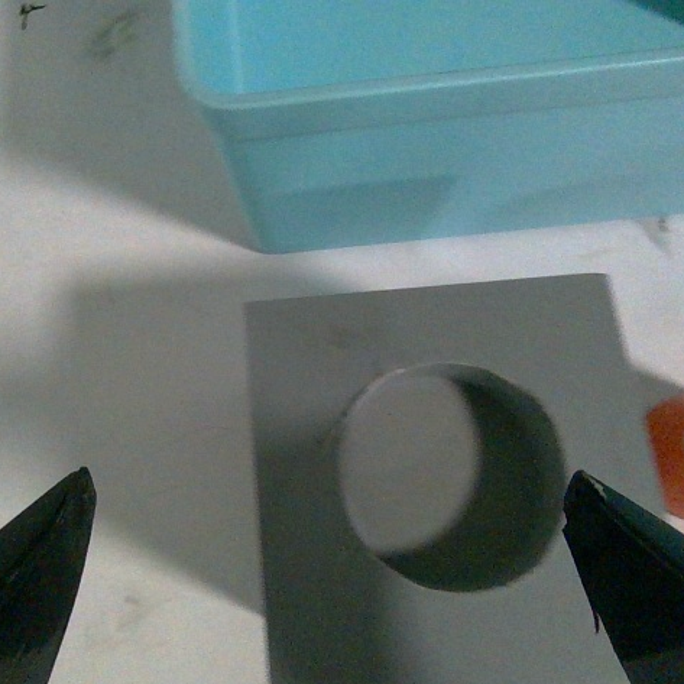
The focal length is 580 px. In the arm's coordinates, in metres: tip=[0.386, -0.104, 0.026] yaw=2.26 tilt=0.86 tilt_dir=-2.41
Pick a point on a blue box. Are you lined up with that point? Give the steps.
Blue box: pixel (375, 122)
Going straight down, the gripper lands at: (308, 493)
Gap right in the picture ≈ 0.016 m
Gap up in the picture ≈ 0.084 m
Picture right, in the arm's axes = (cos(yaw), sin(yaw)) = (cos(2.26), sin(2.26)) = (-0.636, 0.772)
Picture up, in the arm's axes = (-sin(yaw), cos(yaw)) = (-0.772, -0.636)
Move = gap right · picture right + gap up · picture up = 0.016 · (-0.636, 0.772) + 0.084 · (-0.772, -0.636) = (-0.075, -0.041) m
Goal = tip + move = (0.386, -0.104) + (-0.075, -0.041) = (0.311, -0.145) m
Distance to move = √((-0.075)² + (-0.041)²) = 0.085 m
Lined up (within 0.02 m)? 0.085 ≥ 0.02, so no
